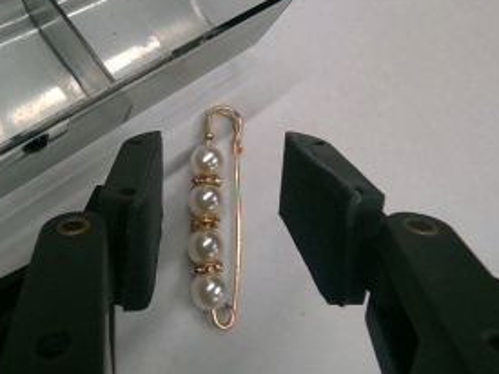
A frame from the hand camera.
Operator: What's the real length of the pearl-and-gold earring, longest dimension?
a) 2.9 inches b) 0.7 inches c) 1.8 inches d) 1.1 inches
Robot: a)
